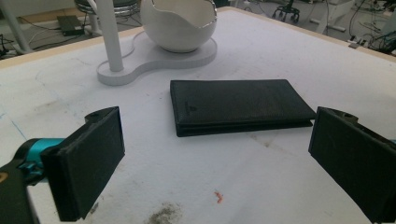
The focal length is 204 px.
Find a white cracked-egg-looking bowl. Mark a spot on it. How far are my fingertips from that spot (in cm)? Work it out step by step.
Where the fingertips would meet: pixel (215, 125), depth ≈ 11.4 cm
White cracked-egg-looking bowl: pixel (180, 23), depth ≈ 31.2 cm
Ahead = object depth - fingertip depth = 31.2 - 11.4 = 19.8 cm
Right of the fingertips ≈ -3.6 cm
Down from the fingertips ≈ -14.4 cm
Straight-line distance = sqrt(ahead^2 + right^2 + down^2) = sqrt(19.8^2 + (-3.6)^2 + (-14.4)^2) = 24.7 cm
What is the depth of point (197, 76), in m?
0.345
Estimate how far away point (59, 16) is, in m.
2.046
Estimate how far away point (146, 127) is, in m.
0.245
